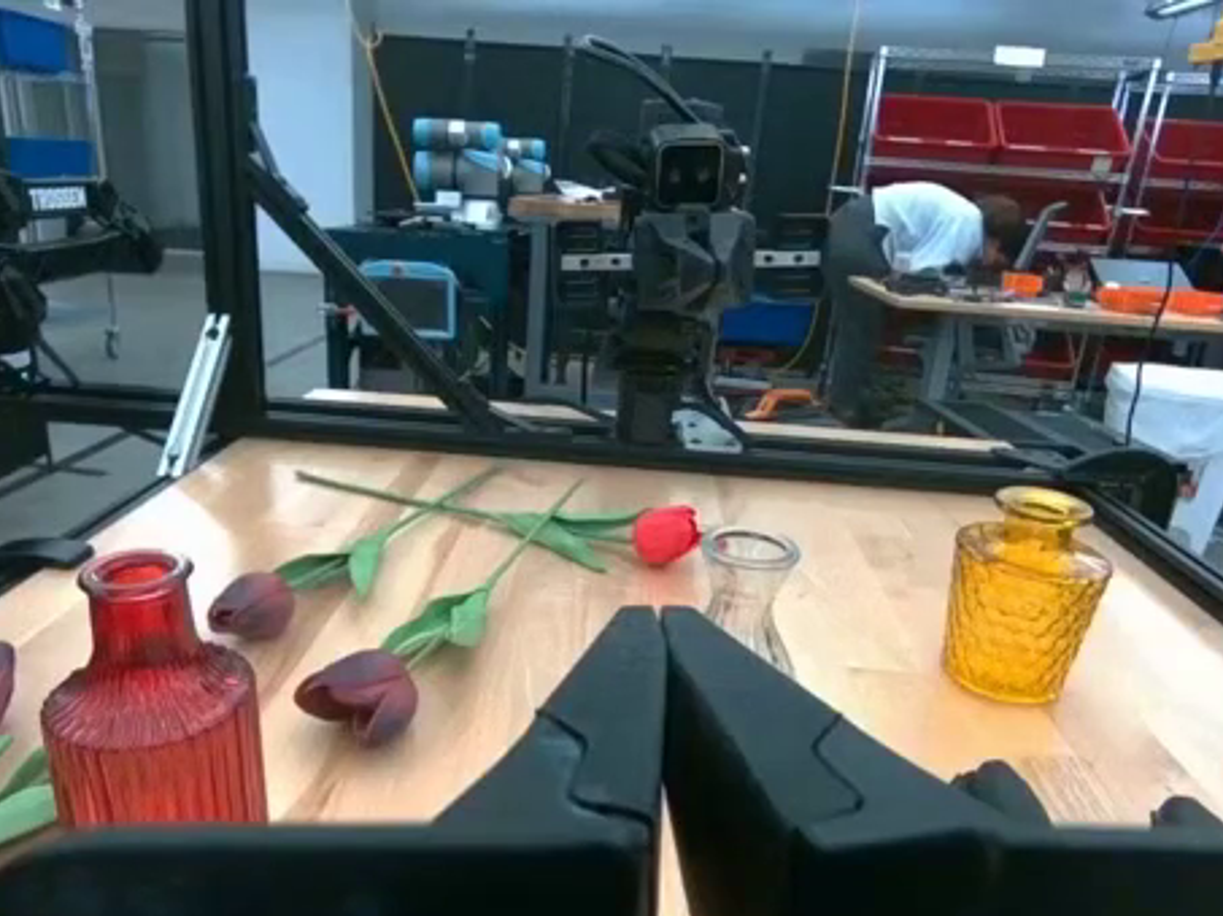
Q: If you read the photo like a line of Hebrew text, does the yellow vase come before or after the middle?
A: before
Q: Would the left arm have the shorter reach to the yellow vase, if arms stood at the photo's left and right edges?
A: no
